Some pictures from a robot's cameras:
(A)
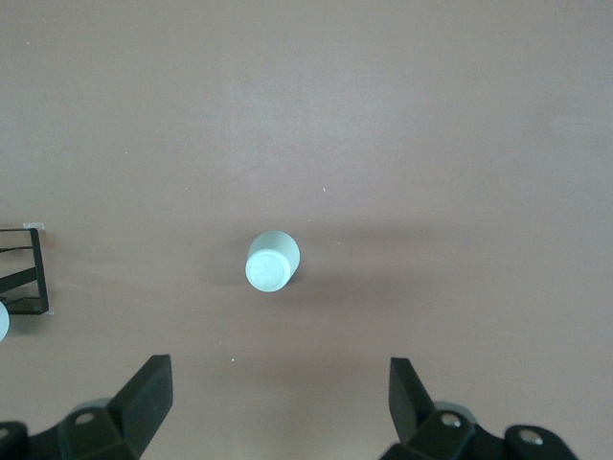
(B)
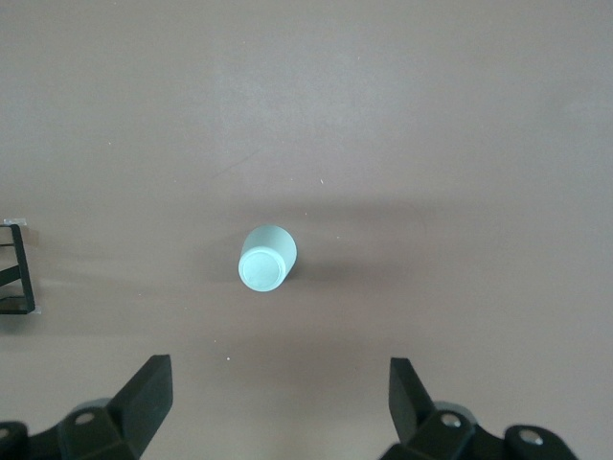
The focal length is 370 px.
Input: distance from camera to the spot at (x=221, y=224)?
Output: Roughly 0.512 meters
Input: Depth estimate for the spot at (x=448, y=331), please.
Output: Roughly 0.542 meters
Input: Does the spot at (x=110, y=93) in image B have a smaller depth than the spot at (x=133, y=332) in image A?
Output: Yep
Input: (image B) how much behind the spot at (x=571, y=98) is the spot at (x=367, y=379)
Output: Roughly 0.089 meters
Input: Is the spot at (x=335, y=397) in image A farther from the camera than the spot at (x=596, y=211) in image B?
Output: Yep
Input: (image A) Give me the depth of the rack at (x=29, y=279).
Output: Roughly 0.530 meters
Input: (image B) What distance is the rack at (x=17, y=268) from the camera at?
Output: Roughly 0.515 meters
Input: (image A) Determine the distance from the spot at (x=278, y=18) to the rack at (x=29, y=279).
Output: Roughly 0.509 meters
